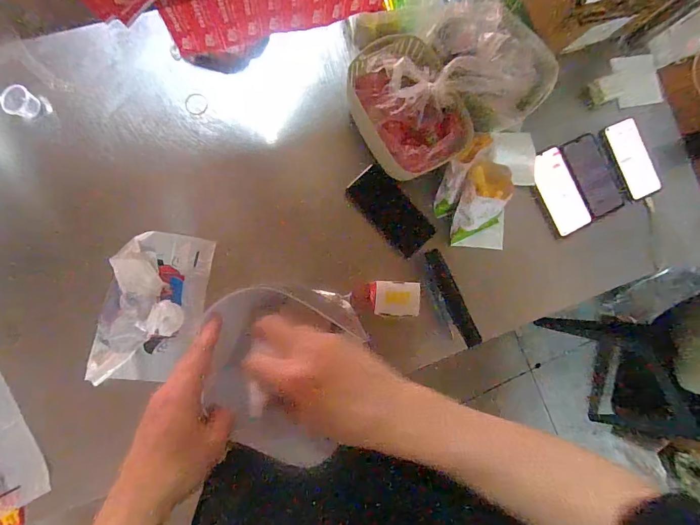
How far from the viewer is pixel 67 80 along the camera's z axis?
24.24 inches

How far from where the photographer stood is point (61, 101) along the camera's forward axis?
2.032 ft

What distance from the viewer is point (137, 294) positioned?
595mm

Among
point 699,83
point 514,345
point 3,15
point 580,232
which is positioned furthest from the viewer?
point 699,83

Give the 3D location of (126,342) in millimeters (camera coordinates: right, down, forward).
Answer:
(-334, 120, 587)

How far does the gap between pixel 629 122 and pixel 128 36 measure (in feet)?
2.86

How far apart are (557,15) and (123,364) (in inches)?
33.65

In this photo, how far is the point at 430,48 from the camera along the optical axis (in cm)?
62.0

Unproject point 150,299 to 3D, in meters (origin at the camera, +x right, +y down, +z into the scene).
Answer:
(-0.307, 0.057, 0.606)

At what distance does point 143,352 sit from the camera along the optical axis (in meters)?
0.59

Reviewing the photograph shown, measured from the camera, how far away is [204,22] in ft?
1.06

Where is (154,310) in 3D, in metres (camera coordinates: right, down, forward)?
(-0.293, 0.072, 0.590)

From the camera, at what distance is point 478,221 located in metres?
0.60

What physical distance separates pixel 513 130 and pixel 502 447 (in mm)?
539

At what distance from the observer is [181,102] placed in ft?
2.10

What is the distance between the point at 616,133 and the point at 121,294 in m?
0.88

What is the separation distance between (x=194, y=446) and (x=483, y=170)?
50.7cm

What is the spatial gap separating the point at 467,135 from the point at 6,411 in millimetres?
803

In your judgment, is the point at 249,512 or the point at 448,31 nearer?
the point at 249,512

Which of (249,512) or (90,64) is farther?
(90,64)

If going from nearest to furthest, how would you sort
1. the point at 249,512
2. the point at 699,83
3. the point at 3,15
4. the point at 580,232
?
1. the point at 3,15
2. the point at 249,512
3. the point at 580,232
4. the point at 699,83

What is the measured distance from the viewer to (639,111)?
0.77 metres

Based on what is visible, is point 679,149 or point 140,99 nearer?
point 140,99
